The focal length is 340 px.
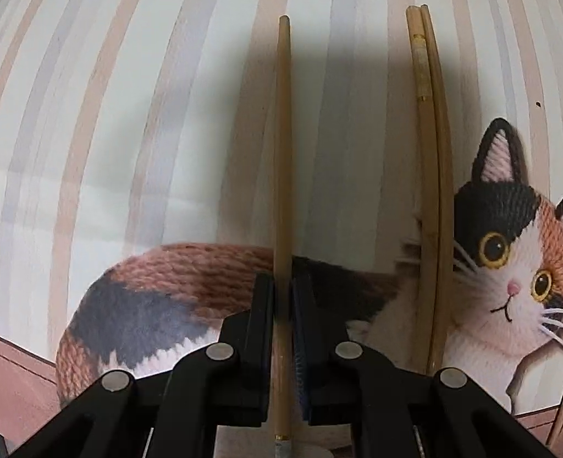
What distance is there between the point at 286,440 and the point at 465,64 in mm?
183

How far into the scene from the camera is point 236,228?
0.12 m

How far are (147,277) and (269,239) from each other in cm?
5.0

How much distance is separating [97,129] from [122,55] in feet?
0.12

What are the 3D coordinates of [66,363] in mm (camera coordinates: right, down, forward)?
(-96, 63, 121)

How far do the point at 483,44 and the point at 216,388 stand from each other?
180 millimetres

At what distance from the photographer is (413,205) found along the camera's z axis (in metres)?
0.12

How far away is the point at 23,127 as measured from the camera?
0.12 metres

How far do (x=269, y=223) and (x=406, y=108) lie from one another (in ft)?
0.24

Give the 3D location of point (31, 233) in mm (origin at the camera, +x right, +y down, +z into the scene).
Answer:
(-115, 5, 123)

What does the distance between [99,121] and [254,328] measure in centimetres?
10.9

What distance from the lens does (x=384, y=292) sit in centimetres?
12.3

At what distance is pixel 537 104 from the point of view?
127 mm

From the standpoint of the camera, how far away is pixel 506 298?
0.12m

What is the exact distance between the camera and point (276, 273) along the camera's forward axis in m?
0.12

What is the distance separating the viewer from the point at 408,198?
125mm

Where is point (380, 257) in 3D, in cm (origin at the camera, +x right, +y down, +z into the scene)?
(3.7, 1.1, 12.4)

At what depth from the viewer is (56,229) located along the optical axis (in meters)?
0.12
